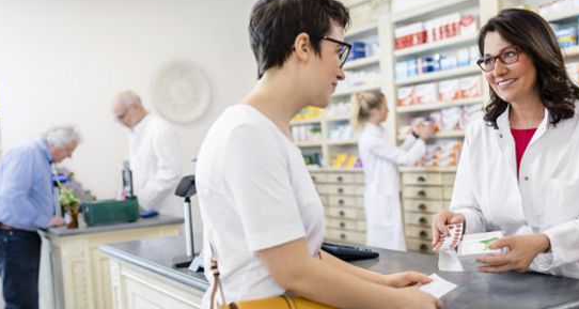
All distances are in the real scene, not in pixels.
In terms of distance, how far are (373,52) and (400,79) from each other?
592 mm

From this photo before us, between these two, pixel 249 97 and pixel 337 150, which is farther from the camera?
pixel 337 150

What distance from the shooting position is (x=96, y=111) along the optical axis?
650cm

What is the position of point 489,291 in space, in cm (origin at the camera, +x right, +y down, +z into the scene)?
(55, 38, 162)

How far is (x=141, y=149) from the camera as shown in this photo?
195 inches

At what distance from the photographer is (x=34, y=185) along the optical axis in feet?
13.1

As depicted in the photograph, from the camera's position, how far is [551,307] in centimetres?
145

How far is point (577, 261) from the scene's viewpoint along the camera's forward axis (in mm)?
1818

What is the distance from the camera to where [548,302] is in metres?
1.49

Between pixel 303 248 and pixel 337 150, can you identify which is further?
pixel 337 150

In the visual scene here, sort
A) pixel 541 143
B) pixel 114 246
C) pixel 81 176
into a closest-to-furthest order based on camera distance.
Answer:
pixel 541 143
pixel 114 246
pixel 81 176

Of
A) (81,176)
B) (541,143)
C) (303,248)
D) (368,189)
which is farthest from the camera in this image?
(81,176)

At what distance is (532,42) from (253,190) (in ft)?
3.88

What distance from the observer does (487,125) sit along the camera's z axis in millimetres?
2041

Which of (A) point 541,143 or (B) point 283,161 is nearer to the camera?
(B) point 283,161

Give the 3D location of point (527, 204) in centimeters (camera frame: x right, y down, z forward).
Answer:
(78, 16, 191)

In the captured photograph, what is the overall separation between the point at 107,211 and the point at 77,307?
663mm

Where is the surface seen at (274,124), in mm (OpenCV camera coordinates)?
(-33, -63, 1240)

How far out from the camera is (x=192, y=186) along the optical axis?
8.21 feet

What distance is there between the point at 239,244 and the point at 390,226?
4.13 metres

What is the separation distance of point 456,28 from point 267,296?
14.0 feet

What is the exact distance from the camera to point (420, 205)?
5.37 metres

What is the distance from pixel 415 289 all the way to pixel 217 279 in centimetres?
46
